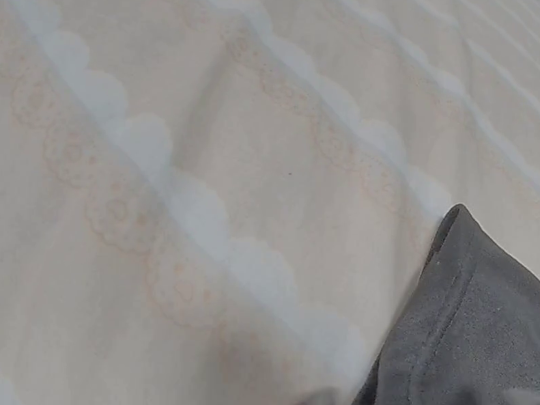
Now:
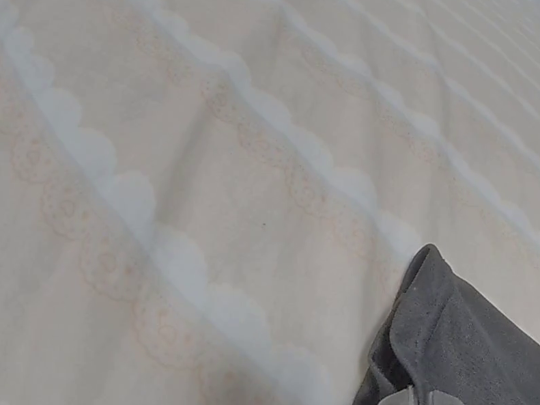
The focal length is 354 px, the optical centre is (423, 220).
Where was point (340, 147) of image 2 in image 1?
[367, 100]
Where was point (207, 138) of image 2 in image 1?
[226, 83]
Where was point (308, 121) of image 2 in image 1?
[332, 72]
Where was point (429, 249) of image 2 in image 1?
[460, 209]
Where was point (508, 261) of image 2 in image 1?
[534, 226]
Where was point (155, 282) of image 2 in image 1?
[170, 232]
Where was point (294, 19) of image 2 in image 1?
out of view
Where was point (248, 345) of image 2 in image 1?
[274, 302]
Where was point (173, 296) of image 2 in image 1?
[191, 248]
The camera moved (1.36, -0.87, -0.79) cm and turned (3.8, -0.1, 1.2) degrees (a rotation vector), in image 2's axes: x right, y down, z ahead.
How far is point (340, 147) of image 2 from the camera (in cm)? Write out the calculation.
Match in image 1: (367, 100)
Lens distortion: small
With the camera's turn undone = (367, 100) rotated by (-3.8, 0.1, -1.2) degrees = (367, 127)
Disparity in x = 367 − 340 = 27 px
Pixels from centre = 367 − 423 = -56 px
Depth = (focal length × move right − pixels from centre × move ahead) / disparity = (354 × 1.36 − (-56) × (-0.79)) / 27 = (481.44 − 44.24) / 27 = 437.2 / 27 = 16.2 cm
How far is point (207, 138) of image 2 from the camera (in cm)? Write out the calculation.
Match in image 1: (226, 83)
Lens distortion: too large to triangulate
Estimated depth ≈ 13.0 cm
